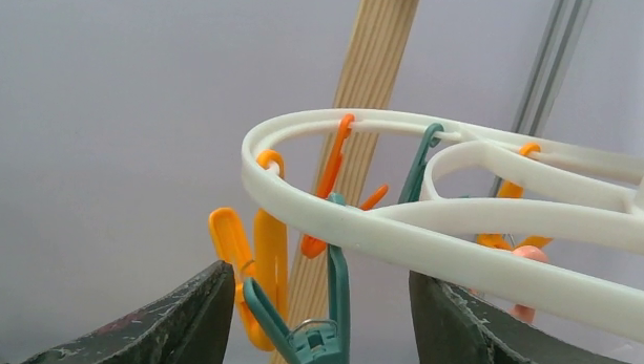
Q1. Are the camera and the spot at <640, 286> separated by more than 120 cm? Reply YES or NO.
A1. NO

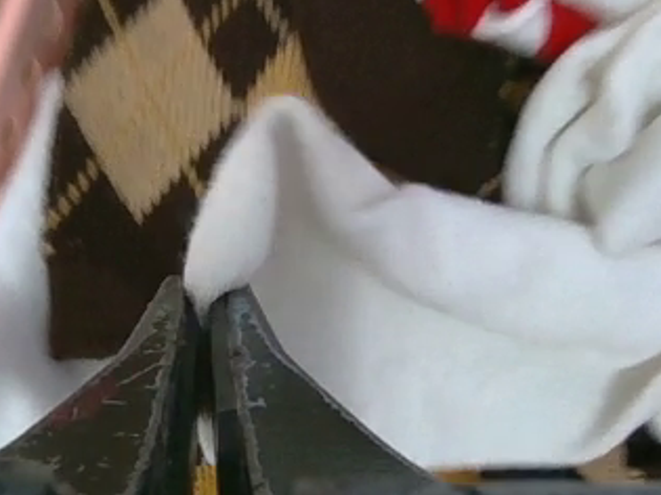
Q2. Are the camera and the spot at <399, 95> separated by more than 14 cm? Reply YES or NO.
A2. YES

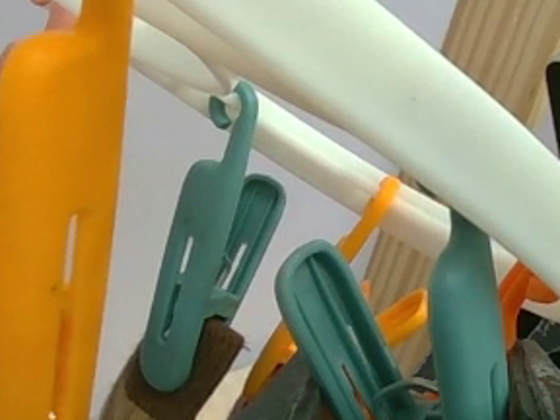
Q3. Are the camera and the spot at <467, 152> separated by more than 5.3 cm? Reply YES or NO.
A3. YES

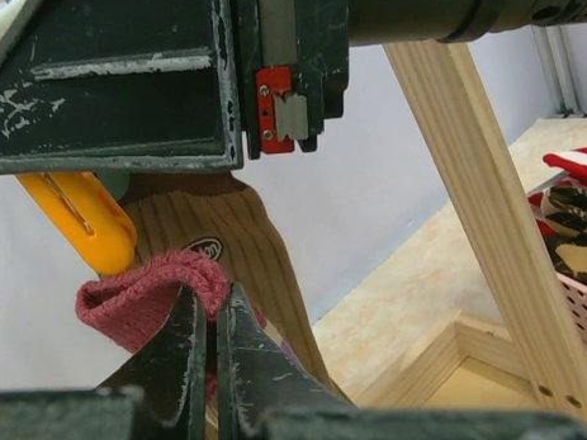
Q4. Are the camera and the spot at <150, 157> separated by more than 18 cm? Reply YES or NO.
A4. NO

